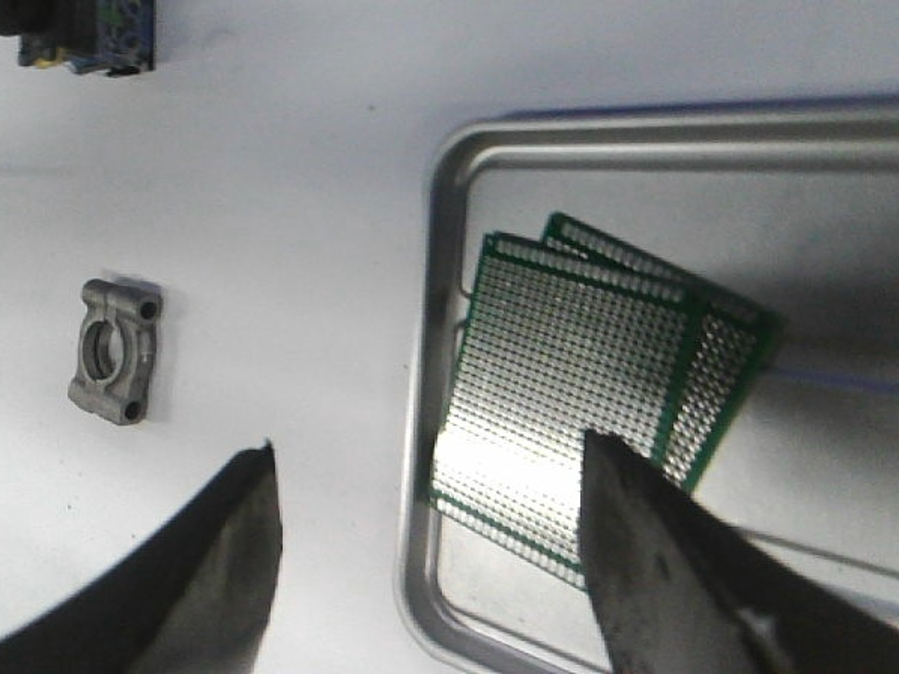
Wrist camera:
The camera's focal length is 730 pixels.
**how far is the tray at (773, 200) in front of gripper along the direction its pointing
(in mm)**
63 millimetres

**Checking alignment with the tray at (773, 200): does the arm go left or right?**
right

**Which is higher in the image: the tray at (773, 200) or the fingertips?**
the tray at (773, 200)

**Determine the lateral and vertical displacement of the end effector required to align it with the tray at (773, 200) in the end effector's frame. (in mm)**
right by 78 millimetres, up by 33 millimetres

